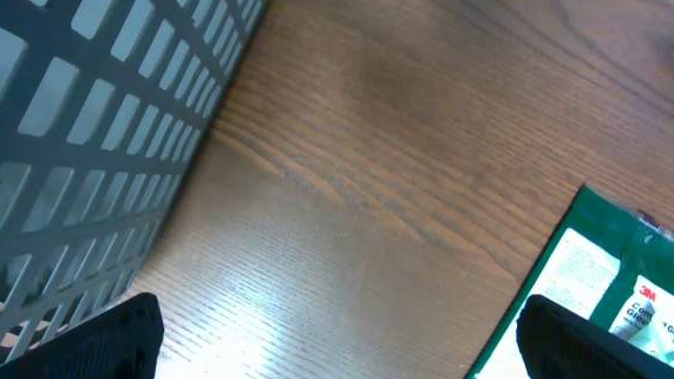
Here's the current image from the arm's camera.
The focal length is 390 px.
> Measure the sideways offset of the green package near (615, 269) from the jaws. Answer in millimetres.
right 237 millimetres
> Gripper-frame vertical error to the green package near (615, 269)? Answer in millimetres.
down 138 millimetres
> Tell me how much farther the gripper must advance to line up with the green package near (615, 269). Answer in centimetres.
18.6 centimetres
